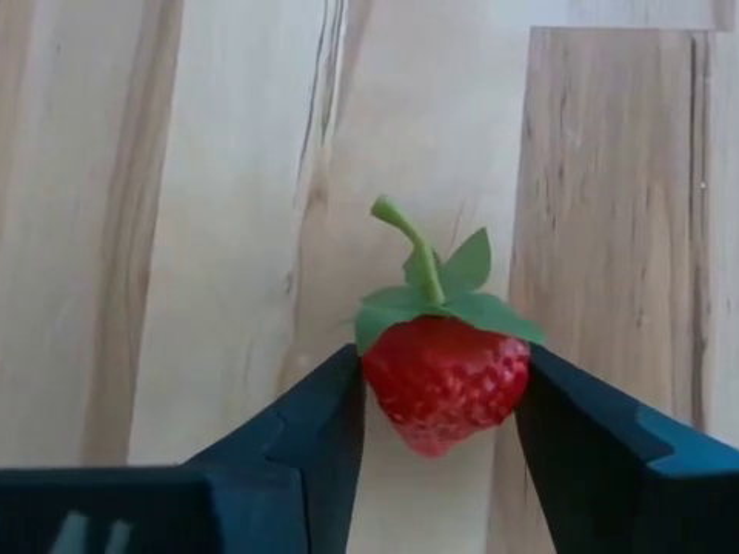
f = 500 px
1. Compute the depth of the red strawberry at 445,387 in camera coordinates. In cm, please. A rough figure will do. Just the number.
9
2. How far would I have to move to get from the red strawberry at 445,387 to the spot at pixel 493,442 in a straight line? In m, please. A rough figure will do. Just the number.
0.04
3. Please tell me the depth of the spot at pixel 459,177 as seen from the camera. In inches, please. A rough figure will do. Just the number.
5
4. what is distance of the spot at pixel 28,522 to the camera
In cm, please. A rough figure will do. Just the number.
4
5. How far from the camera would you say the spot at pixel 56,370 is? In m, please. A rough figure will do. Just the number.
0.14
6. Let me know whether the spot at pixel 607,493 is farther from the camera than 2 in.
yes
